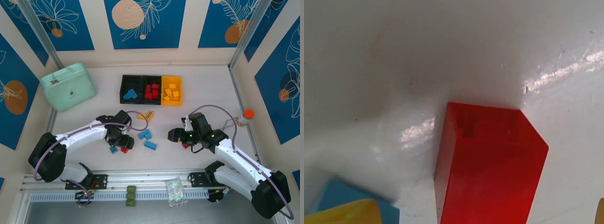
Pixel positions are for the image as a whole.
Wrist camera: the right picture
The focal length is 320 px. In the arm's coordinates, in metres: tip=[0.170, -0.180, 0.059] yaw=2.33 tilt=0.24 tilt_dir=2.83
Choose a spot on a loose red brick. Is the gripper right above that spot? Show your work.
Loose red brick: at (488, 170)
Spot straight below the gripper: (479, 188)
Gap right in the picture ≈ 0.003 m
Gap up in the picture ≈ 0.006 m
Picture right, in the arm's axes = (cos(yaw), sin(yaw)) = (cos(2.33), sin(2.33)) = (-0.688, 0.725)
Picture up, in the arm's axes = (-sin(yaw), cos(yaw)) = (-0.725, -0.688)
Move = gap right × picture right + gap up × picture up = 0.003 × (-0.688, 0.725) + 0.006 × (-0.725, -0.688) = (-0.006, -0.002) m
New position = tip + move = (0.170, -0.180) + (-0.006, -0.002) = (0.164, -0.182) m
Length of the move = √((-0.006)² + (-0.002)²) = 0.006 m
Lined up (within 0.02 m)? 0.006 < 0.02, so yes
